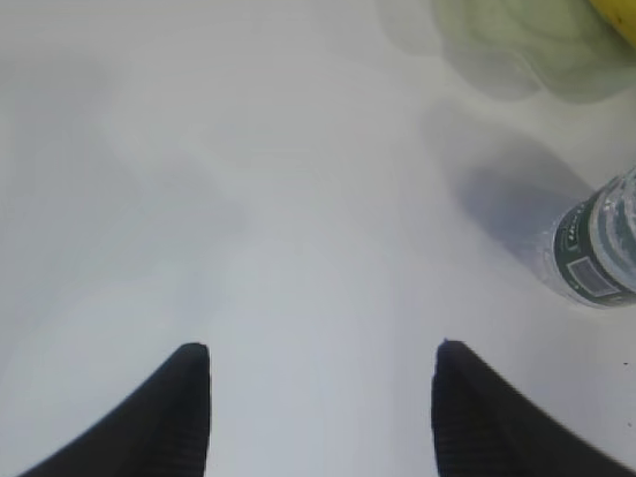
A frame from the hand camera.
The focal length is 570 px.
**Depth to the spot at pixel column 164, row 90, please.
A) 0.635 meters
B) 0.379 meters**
B

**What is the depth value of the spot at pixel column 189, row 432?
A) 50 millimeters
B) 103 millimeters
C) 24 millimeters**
B

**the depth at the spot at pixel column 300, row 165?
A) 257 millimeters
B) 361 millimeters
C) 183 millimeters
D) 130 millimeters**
B

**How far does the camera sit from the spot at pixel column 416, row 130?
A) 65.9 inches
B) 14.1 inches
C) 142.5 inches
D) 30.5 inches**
B

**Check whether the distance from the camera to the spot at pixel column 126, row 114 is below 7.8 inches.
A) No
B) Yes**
A

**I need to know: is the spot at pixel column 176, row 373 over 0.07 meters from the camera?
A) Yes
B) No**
A

